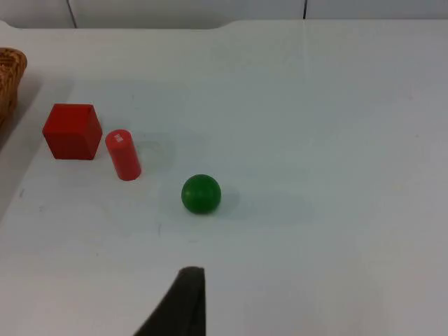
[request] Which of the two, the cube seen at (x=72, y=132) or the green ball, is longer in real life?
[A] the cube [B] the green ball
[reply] A
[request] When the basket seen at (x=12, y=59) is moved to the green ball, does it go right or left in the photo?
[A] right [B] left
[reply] A
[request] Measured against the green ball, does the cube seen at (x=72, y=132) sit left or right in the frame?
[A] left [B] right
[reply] A
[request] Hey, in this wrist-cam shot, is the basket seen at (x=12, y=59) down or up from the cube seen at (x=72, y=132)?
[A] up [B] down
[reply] A
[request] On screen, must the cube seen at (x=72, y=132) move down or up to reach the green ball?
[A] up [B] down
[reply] B
